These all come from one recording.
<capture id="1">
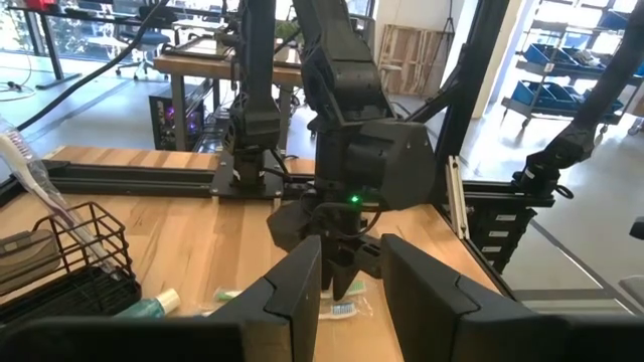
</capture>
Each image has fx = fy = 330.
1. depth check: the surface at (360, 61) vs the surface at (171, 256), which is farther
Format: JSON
{"answer": "surface at (171, 256)"}
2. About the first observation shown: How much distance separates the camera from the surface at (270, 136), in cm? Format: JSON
{"answer_cm": 53.9}
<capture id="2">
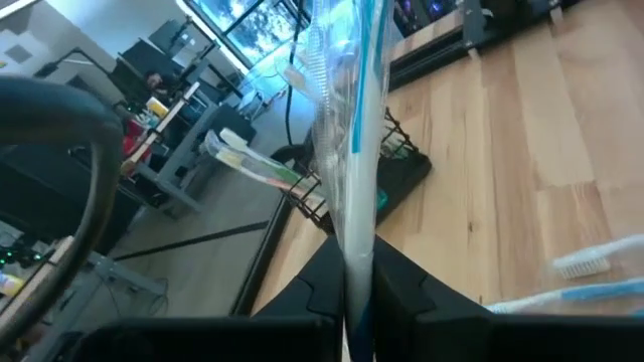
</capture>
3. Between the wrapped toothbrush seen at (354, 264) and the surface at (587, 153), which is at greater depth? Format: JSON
{"answer": "surface at (587, 153)"}
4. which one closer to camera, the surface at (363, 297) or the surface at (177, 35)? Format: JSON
{"answer": "surface at (363, 297)"}
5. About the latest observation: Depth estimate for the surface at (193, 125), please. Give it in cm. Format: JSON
{"answer_cm": 343.7}
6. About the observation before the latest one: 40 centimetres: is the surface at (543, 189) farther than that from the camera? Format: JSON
{"answer": true}
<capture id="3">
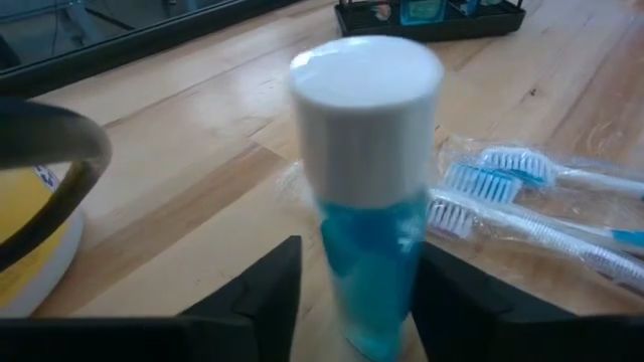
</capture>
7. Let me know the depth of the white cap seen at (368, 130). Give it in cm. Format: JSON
{"answer_cm": 4.3}
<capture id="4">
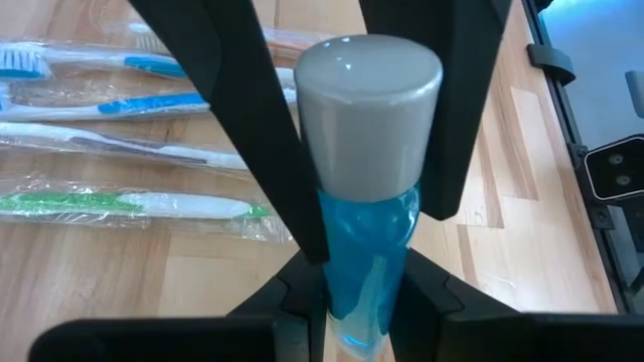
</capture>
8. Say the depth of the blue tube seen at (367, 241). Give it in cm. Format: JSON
{"answer_cm": 5.6}
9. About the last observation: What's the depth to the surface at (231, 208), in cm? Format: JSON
{"answer_cm": 17.0}
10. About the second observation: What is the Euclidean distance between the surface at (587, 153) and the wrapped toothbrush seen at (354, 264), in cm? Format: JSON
{"answer_cm": 30.9}
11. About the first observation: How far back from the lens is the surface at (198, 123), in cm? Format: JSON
{"answer_cm": 229.5}
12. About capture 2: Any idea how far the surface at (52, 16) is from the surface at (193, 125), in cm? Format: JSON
{"answer_cm": 201.2}
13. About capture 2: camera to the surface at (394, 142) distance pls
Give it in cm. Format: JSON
{"answer_cm": 38.4}
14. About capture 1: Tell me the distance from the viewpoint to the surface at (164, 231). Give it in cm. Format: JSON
{"answer_cm": 48.4}
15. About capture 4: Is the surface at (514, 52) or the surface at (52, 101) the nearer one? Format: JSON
{"answer": "surface at (52, 101)"}
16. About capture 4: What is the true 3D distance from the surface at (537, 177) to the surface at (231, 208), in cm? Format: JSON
{"answer_cm": 24.7}
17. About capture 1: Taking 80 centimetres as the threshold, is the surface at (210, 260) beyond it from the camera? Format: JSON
{"answer": false}
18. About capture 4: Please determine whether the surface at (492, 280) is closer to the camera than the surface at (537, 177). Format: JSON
{"answer": true}
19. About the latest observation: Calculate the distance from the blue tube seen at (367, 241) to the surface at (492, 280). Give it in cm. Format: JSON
{"answer_cm": 20.0}
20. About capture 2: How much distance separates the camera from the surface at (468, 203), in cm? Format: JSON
{"answer_cm": 33.7}
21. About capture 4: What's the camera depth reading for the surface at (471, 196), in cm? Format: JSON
{"answer_cm": 23.7}
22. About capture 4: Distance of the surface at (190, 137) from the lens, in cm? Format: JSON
{"answer_cm": 18.1}
